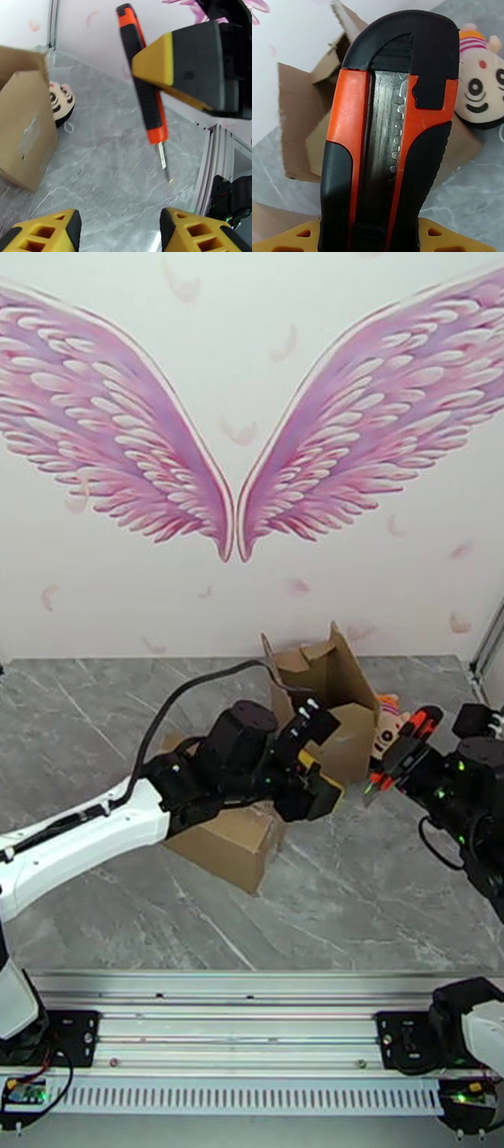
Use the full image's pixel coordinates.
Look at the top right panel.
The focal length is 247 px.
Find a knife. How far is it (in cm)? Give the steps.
Position in the image: (389, 130)
Opposite edges: (326, 138), (442, 159)
Apparent size = sqrt((442 - 326)**2 + (159 - 138)**2) = 118 px
Physical size ~ 3.6 cm
Depth = focal length * physical size / apparent size = 247 * 3.6 / 118 = 7.5 cm
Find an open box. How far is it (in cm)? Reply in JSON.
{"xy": [311, 107], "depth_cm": 34.5}
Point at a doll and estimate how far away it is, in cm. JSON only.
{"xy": [488, 84], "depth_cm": 26.5}
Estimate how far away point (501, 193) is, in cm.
27.8
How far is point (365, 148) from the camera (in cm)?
7.2
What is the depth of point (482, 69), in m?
0.271
